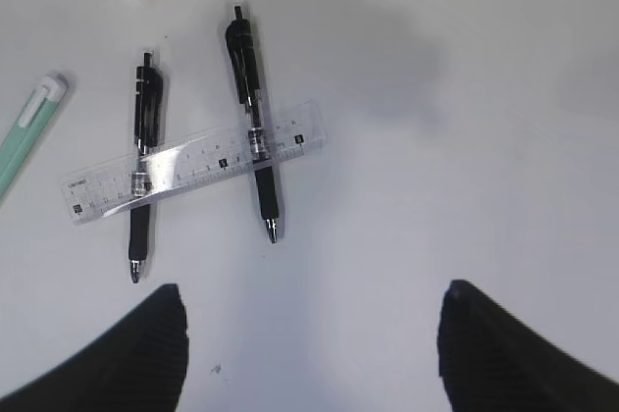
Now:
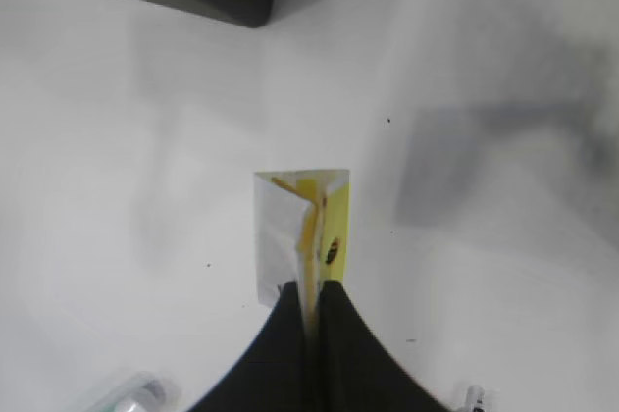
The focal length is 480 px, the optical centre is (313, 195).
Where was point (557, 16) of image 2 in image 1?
out of view
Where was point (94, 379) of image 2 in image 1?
[27, 87]
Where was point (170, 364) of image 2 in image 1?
[68, 58]
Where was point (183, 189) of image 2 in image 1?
out of view
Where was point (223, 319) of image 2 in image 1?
[90, 16]
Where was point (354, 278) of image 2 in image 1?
out of view
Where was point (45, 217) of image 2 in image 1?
out of view
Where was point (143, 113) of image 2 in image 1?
out of view
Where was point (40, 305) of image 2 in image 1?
out of view
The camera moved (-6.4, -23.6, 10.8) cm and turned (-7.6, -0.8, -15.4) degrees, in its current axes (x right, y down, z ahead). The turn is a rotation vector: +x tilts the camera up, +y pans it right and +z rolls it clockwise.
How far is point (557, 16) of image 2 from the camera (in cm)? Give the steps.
Same point in image 1: out of view, so can't triangulate
Depth ≈ 14.6 cm
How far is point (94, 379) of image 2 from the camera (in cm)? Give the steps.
Same point in image 1: (27, 87)
Lens distortion: small
Without the rotation = (27, 87) rotated by (7.6, 0.8, 15.4) degrees = (71, -56)
Shift in y = -56 − 379 = -435 px
Pixels from centre = -56 − 195 = -251 px
Depth = (focal length × move down − pixels from centre × move ahead) / shift = (480 × (-23.6) − (-251) × 10.8) / (-435) = (-11328 − (-2710.8)) / (-435) = -8617.2 / (-435) = 19.8 cm
